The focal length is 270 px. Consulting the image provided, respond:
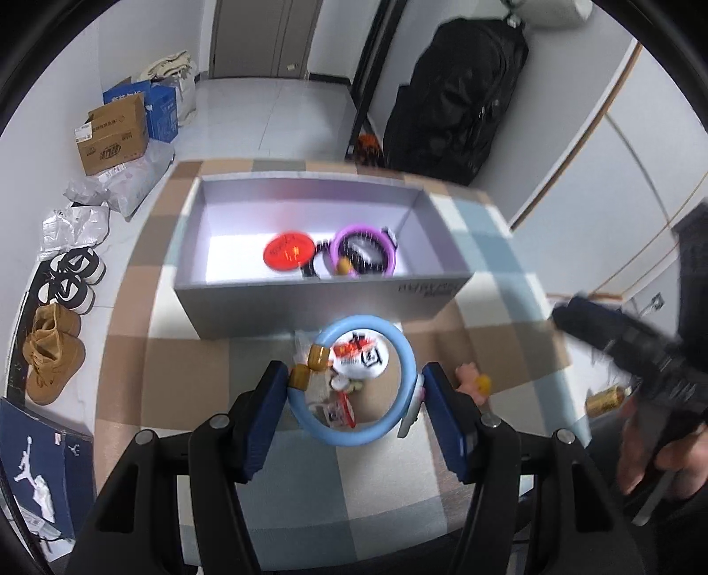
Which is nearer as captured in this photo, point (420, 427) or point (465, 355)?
point (420, 427)

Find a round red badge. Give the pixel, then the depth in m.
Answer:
[289,251], 0.208 m

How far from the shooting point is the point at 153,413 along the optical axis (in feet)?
0.418

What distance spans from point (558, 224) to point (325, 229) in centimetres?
53.9

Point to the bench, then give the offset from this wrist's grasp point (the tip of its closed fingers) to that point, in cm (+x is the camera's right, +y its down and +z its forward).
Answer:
(186, 384), offset (-10.6, 1.8, 1.5)

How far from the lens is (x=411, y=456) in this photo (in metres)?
0.157

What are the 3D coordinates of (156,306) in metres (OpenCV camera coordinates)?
(-0.146, 0.003, 0.164)

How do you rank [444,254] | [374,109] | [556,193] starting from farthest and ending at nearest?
[374,109] > [556,193] > [444,254]

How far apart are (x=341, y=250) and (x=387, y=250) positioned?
37 millimetres

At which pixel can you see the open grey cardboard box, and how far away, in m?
[310, 306], 0.156 m

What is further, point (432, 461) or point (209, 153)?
point (209, 153)

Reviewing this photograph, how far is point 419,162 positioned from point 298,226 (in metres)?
0.398

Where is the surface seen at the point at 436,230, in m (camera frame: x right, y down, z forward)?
(0.066, -0.056, 0.203)

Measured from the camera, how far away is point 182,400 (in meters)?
0.139

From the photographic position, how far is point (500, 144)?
0.434 meters

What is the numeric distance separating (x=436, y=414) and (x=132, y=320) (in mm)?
204

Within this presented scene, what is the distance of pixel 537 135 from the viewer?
0.338 metres

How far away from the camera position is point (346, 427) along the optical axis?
15.9 cm

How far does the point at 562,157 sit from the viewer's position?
0.996ft

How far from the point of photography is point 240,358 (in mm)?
165
